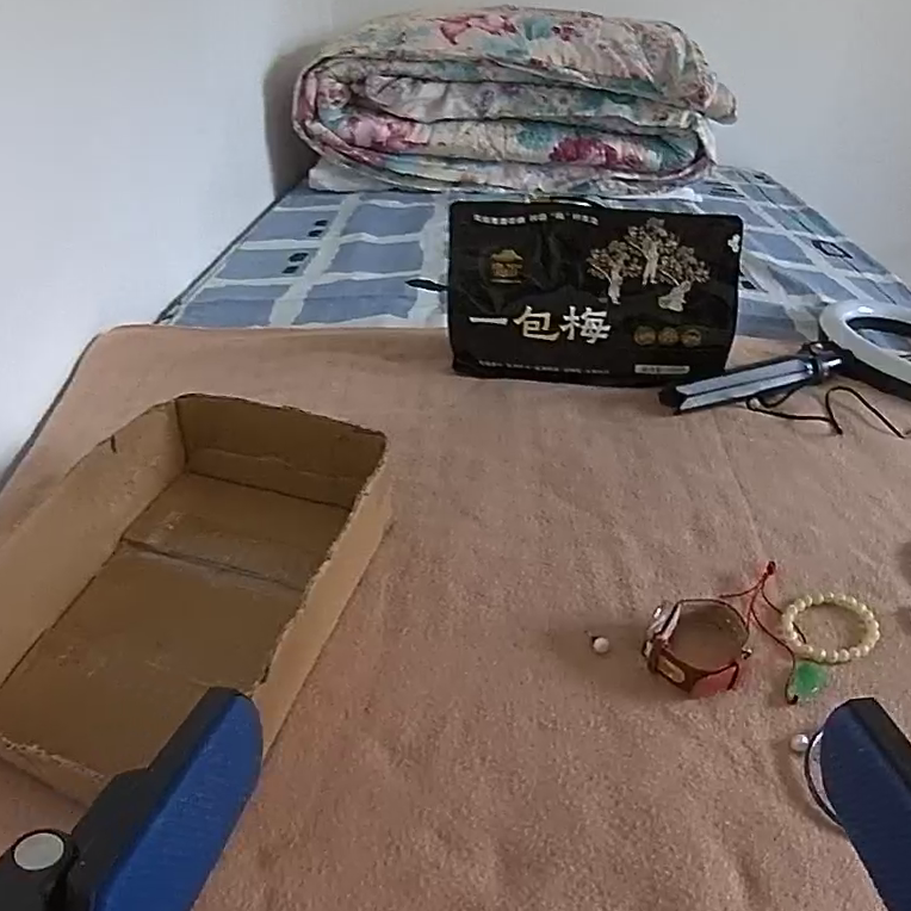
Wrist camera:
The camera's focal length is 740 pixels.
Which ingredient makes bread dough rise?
Yeast
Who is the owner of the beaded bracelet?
The photo can't tell us who owns the bracelet.
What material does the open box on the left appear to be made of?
It appears to be made of brown cardboard.
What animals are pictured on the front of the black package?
The black package shows trees on its front, not animals.
